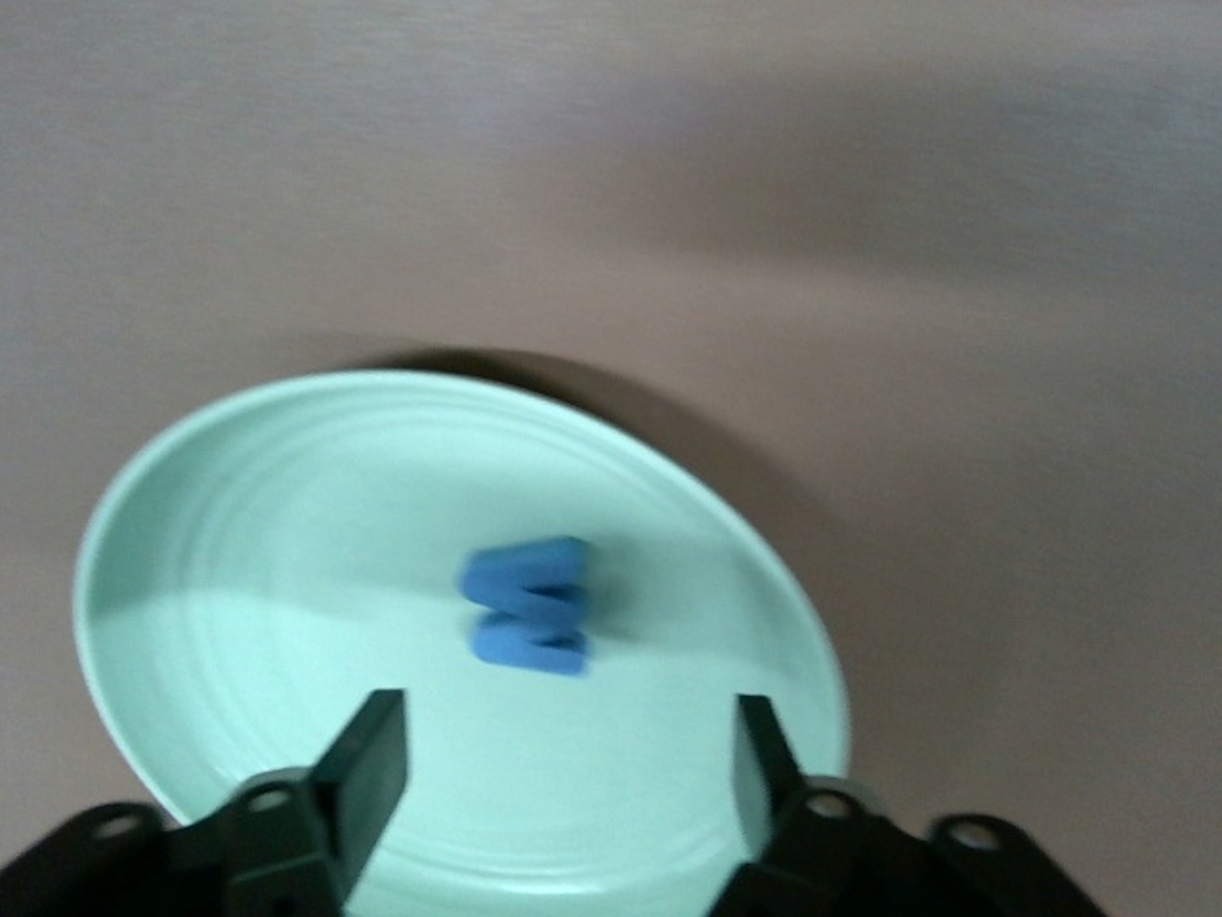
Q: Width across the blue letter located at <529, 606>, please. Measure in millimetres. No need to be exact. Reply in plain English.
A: 26 mm, roughly.
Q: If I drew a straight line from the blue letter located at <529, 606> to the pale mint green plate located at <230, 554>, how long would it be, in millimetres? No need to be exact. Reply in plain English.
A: Close to 80 mm.
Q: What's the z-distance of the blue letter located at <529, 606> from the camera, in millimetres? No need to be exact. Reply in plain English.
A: 186 mm or so.
